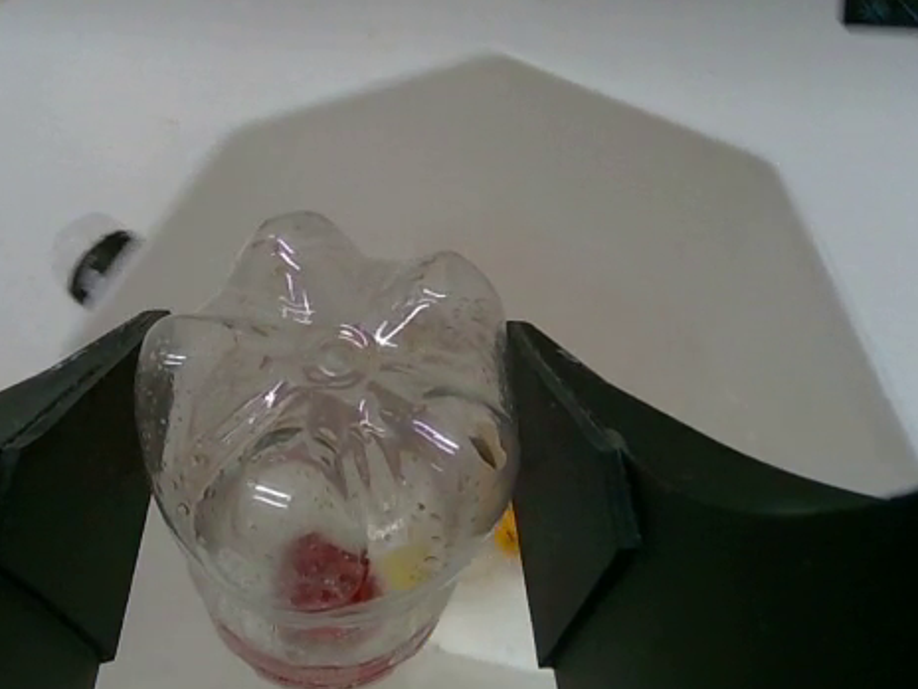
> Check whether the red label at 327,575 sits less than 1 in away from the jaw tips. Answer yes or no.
No.
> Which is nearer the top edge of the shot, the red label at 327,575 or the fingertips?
The fingertips.
